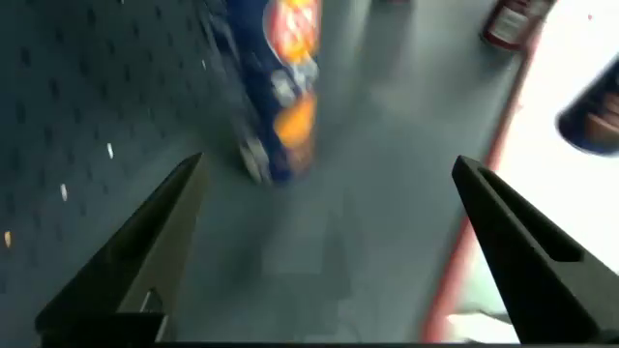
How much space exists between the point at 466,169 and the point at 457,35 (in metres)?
0.375

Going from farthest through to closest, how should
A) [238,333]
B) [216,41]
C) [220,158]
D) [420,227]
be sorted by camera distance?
[220,158] > [420,227] > [238,333] > [216,41]

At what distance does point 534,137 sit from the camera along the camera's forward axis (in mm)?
334

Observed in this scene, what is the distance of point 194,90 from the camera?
12.97 inches

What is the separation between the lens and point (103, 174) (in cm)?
27.5

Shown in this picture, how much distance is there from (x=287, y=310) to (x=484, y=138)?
0.819 ft

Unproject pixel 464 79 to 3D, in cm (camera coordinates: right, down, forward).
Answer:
(18.0, -11.6, 36.1)

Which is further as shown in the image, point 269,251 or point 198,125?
point 198,125

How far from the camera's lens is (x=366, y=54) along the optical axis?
394mm

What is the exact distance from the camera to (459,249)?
26.3cm

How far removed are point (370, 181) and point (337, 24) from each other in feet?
0.839

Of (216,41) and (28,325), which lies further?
(28,325)

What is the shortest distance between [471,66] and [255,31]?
313 mm

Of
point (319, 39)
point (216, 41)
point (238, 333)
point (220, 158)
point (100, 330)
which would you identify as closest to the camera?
point (100, 330)

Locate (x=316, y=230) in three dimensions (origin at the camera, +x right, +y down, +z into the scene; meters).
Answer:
(0.007, 0.043, 0.274)

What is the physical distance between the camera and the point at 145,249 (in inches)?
3.12

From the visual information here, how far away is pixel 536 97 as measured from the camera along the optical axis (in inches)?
14.22

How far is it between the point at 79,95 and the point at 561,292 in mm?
289

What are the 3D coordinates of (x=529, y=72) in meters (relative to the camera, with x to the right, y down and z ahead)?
(0.264, -0.130, 0.374)

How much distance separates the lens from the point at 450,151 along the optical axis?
1.014ft

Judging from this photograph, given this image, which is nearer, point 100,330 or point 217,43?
point 100,330

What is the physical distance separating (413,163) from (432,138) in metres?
0.039

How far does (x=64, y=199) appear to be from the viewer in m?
0.253
